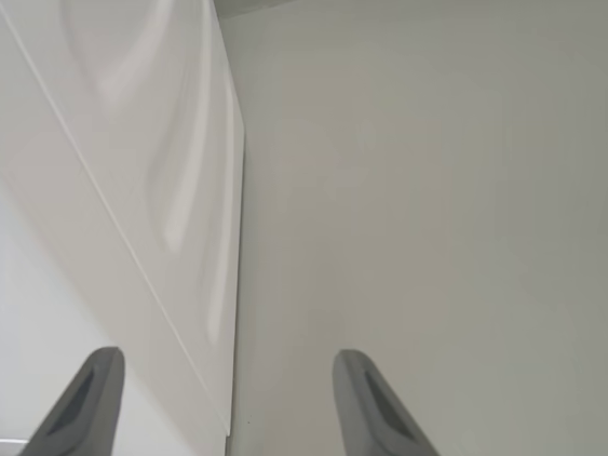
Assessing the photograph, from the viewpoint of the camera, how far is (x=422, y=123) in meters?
0.657

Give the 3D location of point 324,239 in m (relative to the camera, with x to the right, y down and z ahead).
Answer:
(0.018, 0.012, 0.547)

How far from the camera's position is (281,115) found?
71.6cm

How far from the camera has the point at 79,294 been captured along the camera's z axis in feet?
0.601

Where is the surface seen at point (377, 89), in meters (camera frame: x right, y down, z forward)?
(0.085, -0.168, 0.723)

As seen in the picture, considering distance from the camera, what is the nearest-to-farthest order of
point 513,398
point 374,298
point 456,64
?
point 513,398 < point 374,298 < point 456,64

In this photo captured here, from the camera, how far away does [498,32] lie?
0.772 metres

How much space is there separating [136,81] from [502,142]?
0.440 m

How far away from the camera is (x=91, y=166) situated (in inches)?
8.09

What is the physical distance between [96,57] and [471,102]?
0.524 metres

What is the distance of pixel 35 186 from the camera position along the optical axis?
0.533 ft

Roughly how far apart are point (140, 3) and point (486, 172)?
39.1 cm

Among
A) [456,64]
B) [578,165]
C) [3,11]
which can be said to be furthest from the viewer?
[456,64]

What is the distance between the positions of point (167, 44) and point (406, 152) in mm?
328

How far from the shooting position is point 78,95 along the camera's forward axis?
7.98 inches

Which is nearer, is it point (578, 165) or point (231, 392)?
point (231, 392)

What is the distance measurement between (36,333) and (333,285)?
336 millimetres

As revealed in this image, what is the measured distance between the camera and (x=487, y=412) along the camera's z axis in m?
0.401

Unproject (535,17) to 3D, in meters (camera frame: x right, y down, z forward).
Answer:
(0.287, -0.261, 0.784)

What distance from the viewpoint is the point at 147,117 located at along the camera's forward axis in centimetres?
29.2

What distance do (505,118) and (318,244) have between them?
0.258 m

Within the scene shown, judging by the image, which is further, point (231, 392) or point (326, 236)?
point (326, 236)

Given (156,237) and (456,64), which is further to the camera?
(456,64)
